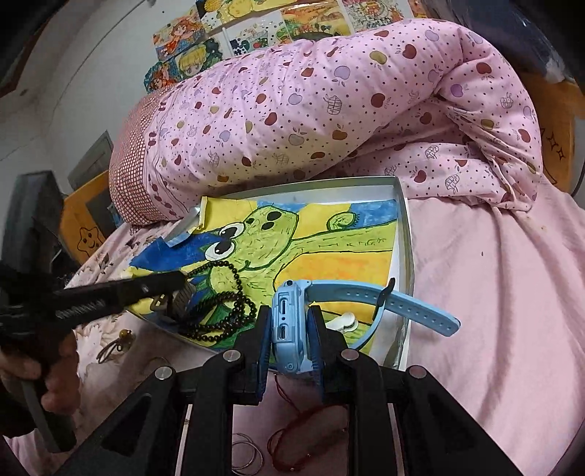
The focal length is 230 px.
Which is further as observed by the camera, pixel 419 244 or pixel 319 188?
pixel 319 188

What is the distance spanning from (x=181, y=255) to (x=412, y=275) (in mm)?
329

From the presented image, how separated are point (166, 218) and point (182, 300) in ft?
1.04

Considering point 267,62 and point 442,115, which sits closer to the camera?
point 442,115

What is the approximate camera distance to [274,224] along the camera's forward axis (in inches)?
12.53

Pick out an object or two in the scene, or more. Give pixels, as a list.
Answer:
- pink sheet (494, 293)
- red cord (293, 443)

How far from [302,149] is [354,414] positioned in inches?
11.28

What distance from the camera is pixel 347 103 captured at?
0.680 ft

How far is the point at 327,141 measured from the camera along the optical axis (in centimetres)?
25.6

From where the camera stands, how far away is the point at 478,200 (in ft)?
0.66

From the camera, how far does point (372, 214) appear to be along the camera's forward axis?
0.26 m

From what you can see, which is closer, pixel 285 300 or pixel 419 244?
pixel 285 300

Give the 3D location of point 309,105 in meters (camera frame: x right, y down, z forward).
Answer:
(0.024, -0.178, 0.224)

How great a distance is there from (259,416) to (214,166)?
1.074 ft

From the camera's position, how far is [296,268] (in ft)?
0.78

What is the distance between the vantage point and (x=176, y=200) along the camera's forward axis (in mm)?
395

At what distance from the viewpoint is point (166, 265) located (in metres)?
0.33

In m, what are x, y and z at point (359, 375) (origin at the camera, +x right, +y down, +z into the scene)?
(0.024, 0.041, 0.066)
